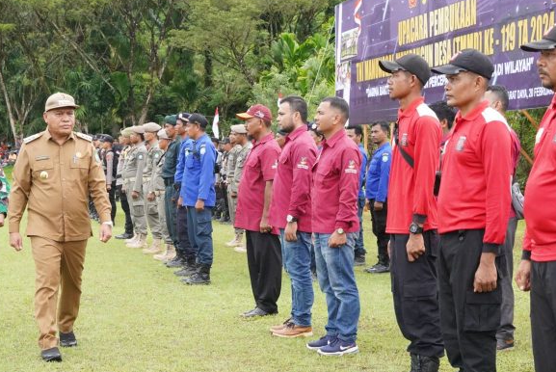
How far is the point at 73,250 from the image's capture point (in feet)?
22.1

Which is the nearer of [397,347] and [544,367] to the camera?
[544,367]

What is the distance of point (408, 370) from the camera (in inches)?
245

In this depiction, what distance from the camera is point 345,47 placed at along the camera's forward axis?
1574 centimetres

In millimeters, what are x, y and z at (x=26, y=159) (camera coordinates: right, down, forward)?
(-2073, -218, 6701)

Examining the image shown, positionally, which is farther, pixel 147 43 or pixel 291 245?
pixel 147 43

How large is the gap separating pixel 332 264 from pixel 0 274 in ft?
20.6

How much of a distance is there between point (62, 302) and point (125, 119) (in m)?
31.5

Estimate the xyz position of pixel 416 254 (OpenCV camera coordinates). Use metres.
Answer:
(0.89, 0.44, 5.33)

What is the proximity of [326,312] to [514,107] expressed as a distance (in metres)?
4.24

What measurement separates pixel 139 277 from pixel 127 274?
29cm

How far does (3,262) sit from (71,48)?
26289mm

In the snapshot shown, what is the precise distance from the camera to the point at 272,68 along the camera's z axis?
30.1 metres

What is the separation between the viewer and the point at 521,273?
4.10 meters

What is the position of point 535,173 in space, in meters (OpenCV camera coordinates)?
(1.17, -0.06, 3.82)

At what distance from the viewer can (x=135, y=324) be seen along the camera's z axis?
7.95m

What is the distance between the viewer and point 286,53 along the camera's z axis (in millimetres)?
29578

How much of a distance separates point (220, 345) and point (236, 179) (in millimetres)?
8096

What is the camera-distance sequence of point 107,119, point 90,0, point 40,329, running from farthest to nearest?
point 107,119, point 90,0, point 40,329

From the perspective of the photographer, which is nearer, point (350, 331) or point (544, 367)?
point (544, 367)

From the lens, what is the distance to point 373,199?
38.5ft

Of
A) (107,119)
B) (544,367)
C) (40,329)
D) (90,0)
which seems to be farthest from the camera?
(107,119)

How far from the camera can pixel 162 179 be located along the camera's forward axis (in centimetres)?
1313
